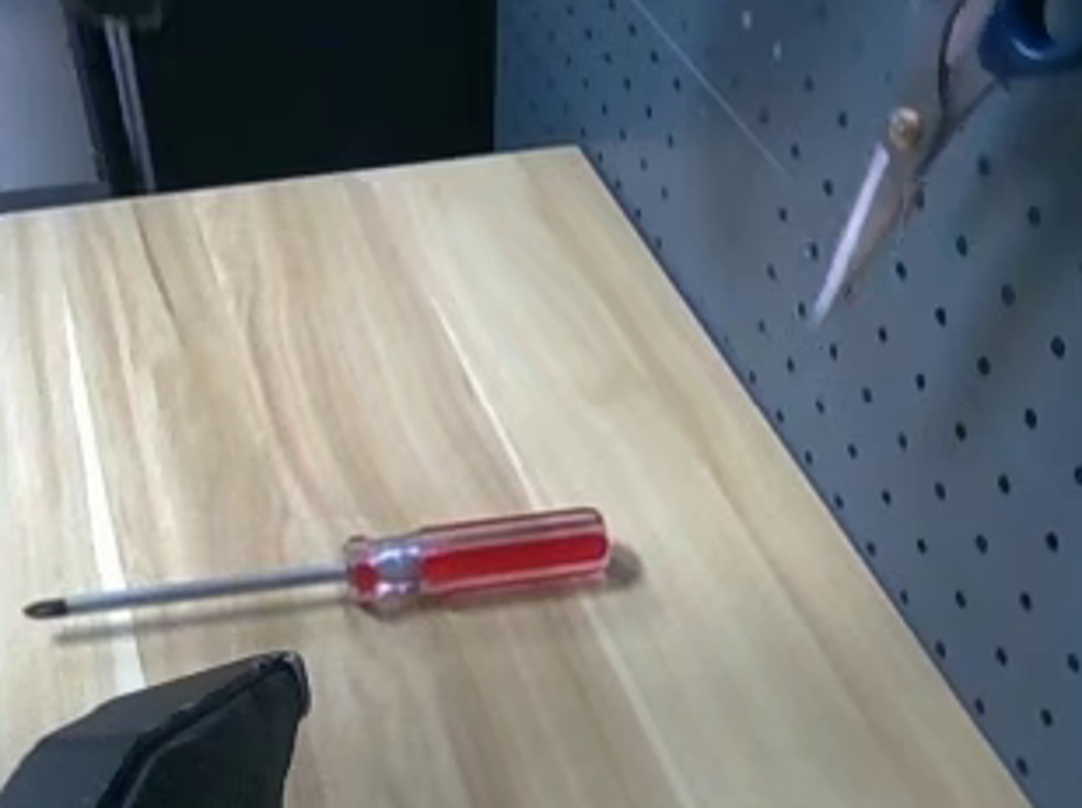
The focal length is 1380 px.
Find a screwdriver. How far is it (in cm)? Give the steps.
Pixel: (558, 547)
Endpoints: (26, 614), (606, 542)
Size in the image = √((606 − 26)² + (614 − 542)²) = 584 px
True size ≈ 18.4 cm
Distance from the camera = focal length × true size ÷ size in the image = 1380 × 18.4 ÷ 584 = 43.5 cm
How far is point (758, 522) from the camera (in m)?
0.489
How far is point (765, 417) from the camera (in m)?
0.528
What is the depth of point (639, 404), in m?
0.532
